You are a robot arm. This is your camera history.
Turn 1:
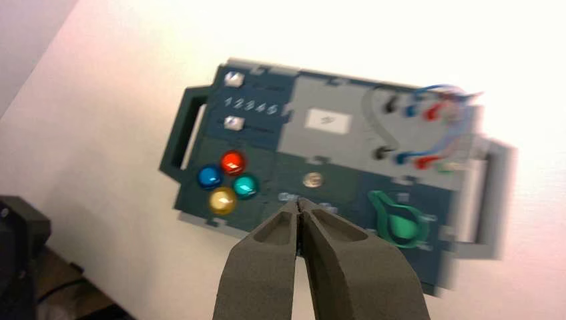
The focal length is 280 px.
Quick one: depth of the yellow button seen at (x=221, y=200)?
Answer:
Somewhere near 33.5 cm.
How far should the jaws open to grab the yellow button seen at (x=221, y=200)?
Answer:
It measures about 3.2 cm.
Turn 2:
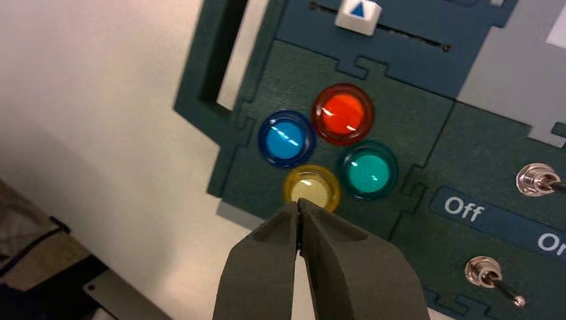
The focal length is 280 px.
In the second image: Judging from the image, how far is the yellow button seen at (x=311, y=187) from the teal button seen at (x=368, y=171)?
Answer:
The distance is about 3.1 cm.
